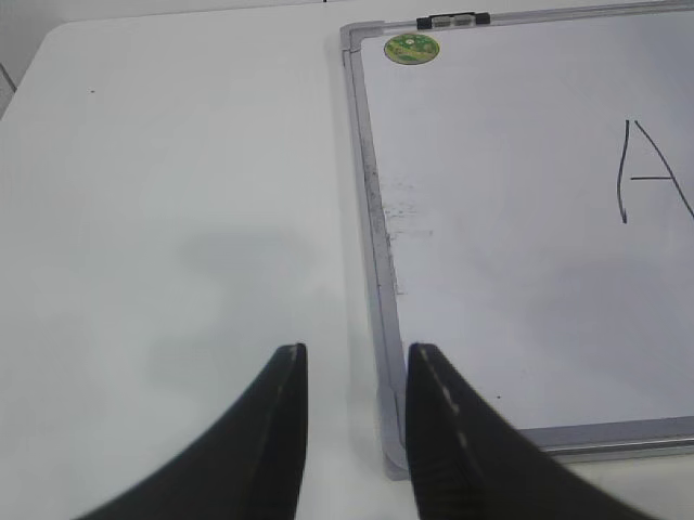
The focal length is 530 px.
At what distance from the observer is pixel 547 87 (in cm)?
49.2

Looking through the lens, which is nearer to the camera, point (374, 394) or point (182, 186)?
point (374, 394)

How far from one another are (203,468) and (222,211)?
355 mm

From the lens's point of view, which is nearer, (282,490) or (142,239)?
(282,490)

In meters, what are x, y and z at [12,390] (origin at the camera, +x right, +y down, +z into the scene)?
(-0.204, 0.091, 0.328)

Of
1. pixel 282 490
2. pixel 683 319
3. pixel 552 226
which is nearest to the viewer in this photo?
pixel 282 490

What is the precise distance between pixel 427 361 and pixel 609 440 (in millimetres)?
239

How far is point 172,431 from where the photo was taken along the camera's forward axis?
30.8 centimetres

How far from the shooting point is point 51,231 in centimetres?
40.8

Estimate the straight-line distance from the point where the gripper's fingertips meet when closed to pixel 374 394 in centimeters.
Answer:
20.5

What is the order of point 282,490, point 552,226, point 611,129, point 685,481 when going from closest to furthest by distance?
point 282,490 < point 685,481 < point 552,226 < point 611,129

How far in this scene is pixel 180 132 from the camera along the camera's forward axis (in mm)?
475

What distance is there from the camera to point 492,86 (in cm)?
49.6

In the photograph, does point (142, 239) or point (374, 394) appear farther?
point (142, 239)

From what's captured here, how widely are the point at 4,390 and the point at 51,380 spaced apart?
0.091 ft

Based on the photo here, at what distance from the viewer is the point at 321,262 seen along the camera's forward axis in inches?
14.91

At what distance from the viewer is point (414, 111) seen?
47.9cm

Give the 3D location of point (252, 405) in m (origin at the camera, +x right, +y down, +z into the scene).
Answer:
(-0.016, 0.027, 0.089)

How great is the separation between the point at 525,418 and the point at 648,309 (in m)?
0.116

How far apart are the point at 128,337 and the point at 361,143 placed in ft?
0.783

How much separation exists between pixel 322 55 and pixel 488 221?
0.262 meters

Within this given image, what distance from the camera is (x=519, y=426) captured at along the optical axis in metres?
0.299

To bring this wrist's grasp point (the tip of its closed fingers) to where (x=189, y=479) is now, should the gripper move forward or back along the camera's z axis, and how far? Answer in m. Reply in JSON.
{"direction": "back", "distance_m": 0.051}

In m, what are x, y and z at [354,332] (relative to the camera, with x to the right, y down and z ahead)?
(0.005, 0.058, 0.343)

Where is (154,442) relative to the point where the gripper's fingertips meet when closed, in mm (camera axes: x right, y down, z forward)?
(-112, 78, 185)

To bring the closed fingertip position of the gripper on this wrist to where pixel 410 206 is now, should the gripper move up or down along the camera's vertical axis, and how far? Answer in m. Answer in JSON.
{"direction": "up", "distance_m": 0.063}

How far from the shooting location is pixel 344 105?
490 millimetres
